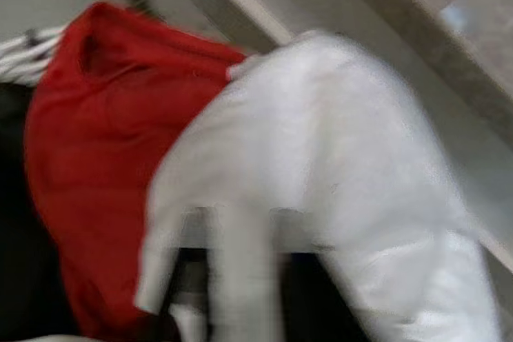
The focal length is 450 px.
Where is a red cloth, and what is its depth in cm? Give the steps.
Position in the image: (136, 74)
Endpoints: (62, 277), (159, 22)
Size in pixels = sqrt((159 - 62)**2 + (277 - 22)**2) = 273 px
Physical size ~ 14.7 cm
Depth = focal length * physical size / size in pixels = 450 * 14.7 / 273 = 24.2 cm
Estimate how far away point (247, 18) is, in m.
0.551
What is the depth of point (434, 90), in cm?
40.5
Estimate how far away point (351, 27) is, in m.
0.424
